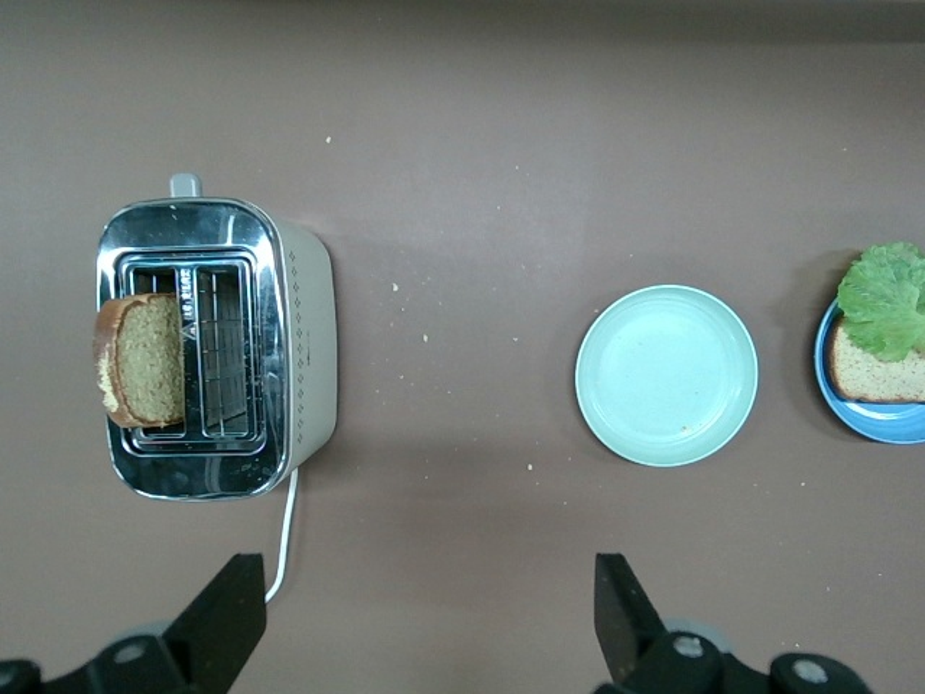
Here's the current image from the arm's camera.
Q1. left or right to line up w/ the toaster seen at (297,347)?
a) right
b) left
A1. b

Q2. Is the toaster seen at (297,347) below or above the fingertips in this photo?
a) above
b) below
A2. a

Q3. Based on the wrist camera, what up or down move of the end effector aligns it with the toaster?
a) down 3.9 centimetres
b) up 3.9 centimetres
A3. b

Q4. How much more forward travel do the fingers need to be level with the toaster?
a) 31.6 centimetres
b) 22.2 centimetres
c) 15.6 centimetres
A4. a

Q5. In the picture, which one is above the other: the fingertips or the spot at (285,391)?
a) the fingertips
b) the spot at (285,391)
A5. b

